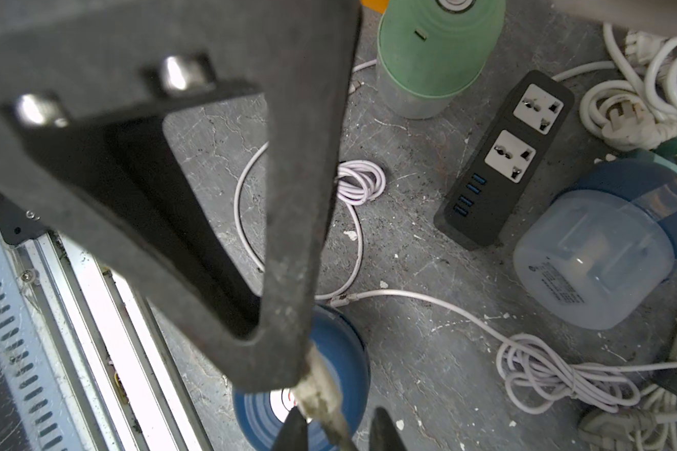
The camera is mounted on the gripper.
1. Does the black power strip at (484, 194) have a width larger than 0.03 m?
Yep
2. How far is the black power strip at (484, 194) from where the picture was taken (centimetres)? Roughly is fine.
Approximately 30 cm
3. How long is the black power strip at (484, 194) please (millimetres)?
Approximately 163 mm
